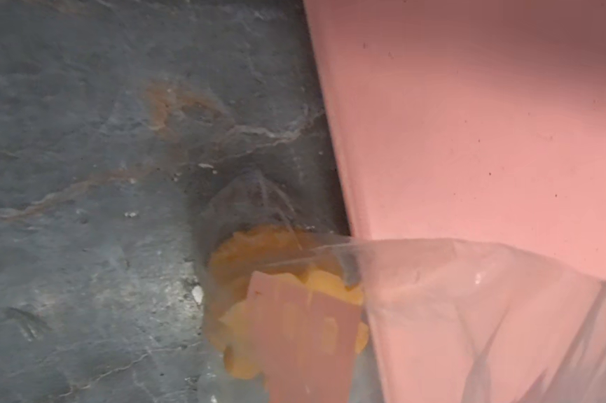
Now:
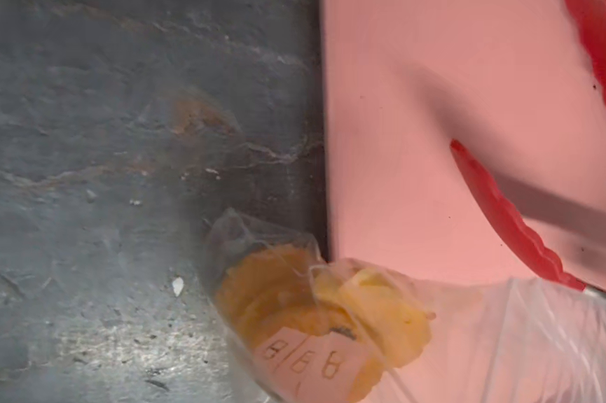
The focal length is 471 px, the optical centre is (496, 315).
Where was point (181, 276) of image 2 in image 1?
[199, 283]
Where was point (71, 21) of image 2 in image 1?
[2, 17]
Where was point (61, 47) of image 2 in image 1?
[1, 51]
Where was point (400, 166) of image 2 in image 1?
[423, 123]
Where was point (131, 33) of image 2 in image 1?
[74, 17]
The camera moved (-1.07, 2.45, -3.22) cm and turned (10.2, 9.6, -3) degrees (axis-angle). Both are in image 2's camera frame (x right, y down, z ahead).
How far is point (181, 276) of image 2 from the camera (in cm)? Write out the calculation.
Match in image 1: (199, 283)
Lens distortion: small
Without the rotation = (199, 283) rotated by (-10.2, -9.6, 3) degrees = (74, 349)
Shift in x = 74 − 181 = -107 px
Pixels from centre = 74 − 496 = -422 px
Depth = (focal length × move right − pixels from centre × move ahead) / shift = (471 × (-1.07) − (-422) × (-3.22)) / (-107) = (-503.97 − 1358.84) / (-107) = -1862.81 / (-107) = 17.4 cm
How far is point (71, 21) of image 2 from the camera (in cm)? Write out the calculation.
Match in image 1: (2, 17)
Lens distortion: small, but non-square pixels can throw off triangulation
Depth ≈ 13.3 cm
